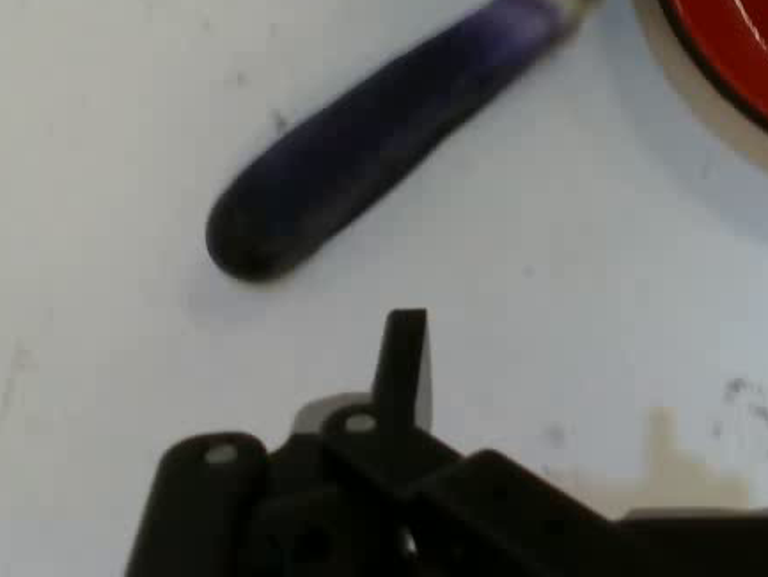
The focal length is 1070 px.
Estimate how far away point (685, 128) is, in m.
0.44
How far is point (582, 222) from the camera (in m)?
0.44
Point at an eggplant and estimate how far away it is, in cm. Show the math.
Position in the image: (341, 160)
Edge pixels: (381, 70), (438, 141)
Size in the image = sqrt((438 - 381)**2 + (141 - 70)**2) = 91 px
True size ~ 3.8 cm
Distance = focal length * true size / size in the image = 1070 * 3.8 / 91 = 44.7 cm
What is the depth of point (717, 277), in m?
0.42
